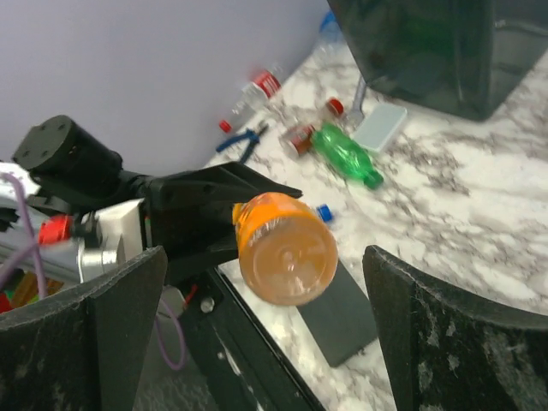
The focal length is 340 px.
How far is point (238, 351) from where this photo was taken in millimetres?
570

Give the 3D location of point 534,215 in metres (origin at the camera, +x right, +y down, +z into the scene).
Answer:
(0.354, 0.010, 0.454)

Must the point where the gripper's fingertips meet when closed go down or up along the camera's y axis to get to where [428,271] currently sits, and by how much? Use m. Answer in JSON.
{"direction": "down", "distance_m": 0.072}

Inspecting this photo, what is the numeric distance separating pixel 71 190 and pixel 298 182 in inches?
18.15

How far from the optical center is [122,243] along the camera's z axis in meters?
0.245

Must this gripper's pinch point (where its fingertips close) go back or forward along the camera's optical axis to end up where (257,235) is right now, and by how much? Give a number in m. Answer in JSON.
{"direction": "forward", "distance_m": 0.047}

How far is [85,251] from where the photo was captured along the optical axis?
21.9 centimetres

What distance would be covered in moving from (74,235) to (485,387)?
0.760ft

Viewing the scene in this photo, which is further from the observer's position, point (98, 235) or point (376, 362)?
point (376, 362)

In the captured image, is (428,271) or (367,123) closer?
(428,271)

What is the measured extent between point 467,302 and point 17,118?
79.7 centimetres

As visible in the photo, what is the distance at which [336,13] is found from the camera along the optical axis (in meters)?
0.558

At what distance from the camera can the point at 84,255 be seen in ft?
0.717

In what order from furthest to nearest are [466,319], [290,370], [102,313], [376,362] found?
[290,370]
[376,362]
[102,313]
[466,319]

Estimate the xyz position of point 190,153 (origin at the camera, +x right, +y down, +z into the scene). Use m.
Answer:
(-0.225, -0.142, 0.875)

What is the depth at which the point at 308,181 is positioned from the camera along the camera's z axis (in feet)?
2.223

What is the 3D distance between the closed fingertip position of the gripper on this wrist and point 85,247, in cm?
13.9

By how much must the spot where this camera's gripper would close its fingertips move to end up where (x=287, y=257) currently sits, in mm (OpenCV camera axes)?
(12, 10, 55)

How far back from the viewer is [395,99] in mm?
668

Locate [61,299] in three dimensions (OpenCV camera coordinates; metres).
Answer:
(-0.058, 0.025, 0.090)

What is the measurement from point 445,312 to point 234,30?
840 millimetres

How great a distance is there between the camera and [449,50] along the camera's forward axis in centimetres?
45.7

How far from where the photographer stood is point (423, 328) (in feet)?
0.285

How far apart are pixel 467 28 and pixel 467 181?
0.221 metres

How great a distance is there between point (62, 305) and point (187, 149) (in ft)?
2.690

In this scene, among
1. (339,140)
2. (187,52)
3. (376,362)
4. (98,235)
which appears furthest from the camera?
(187,52)

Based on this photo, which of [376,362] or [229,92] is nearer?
[376,362]
